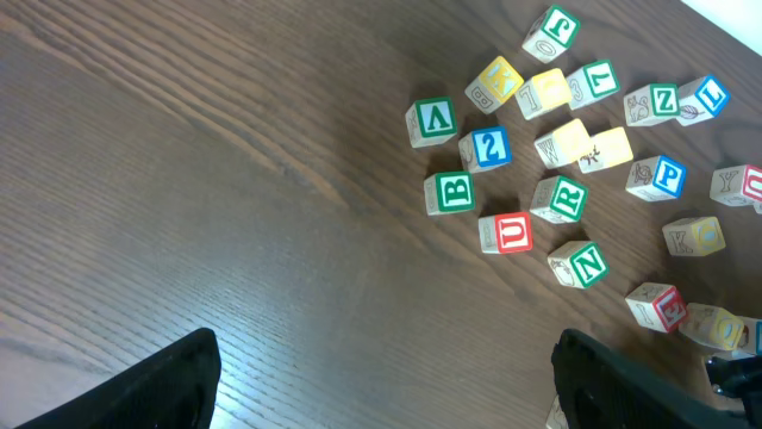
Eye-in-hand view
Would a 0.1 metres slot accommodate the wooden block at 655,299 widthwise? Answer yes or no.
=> yes
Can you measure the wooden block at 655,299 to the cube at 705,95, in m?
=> 0.194
